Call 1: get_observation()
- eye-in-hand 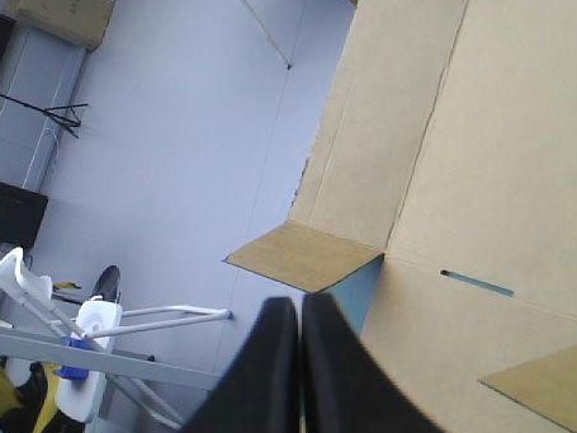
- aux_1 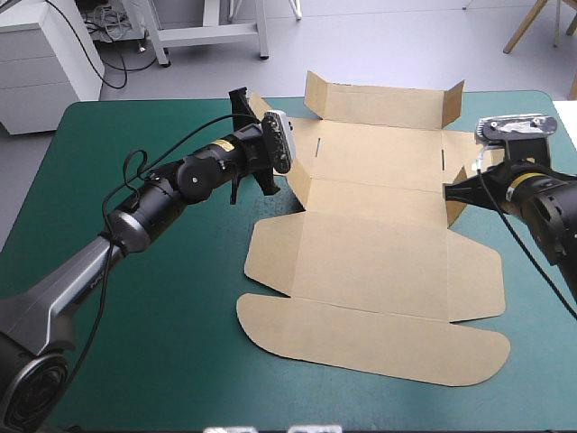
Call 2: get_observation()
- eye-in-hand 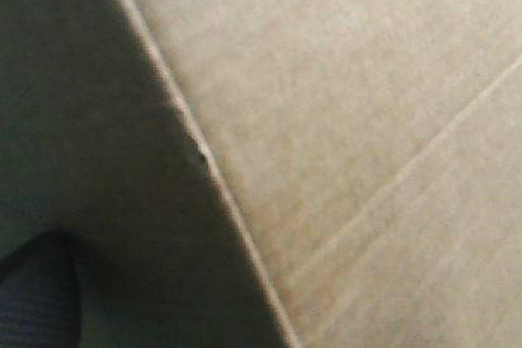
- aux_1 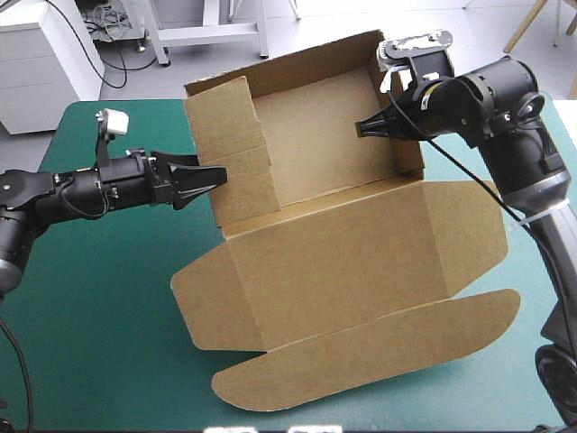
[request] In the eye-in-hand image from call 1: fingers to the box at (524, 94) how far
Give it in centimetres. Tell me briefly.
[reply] 35.1 cm away.
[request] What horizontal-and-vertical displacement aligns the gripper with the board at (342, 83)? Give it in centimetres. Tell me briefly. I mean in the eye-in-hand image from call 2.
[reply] It needs 0.7 cm right and 3.2 cm up.
